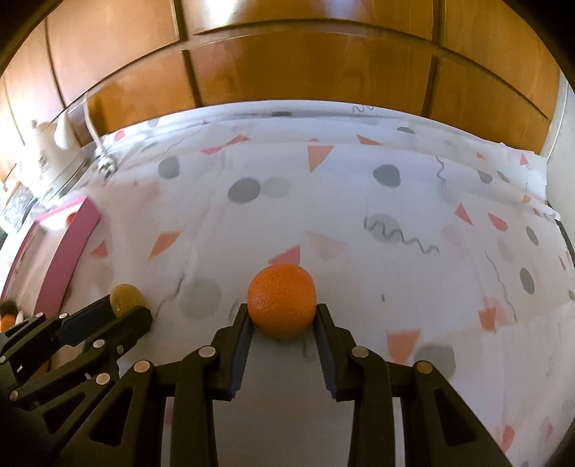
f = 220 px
The spot at [382, 300] appears at a camera distance of 5.0 inches.
Measured from the camera, the spot at [215, 169] is 8.2 inches away.
Looking at the spot at [228, 361] and the spot at [178, 272], the camera sits closer to the spot at [228, 361].
The photo places the spot at [346, 230] at a depth of 6.4 inches.
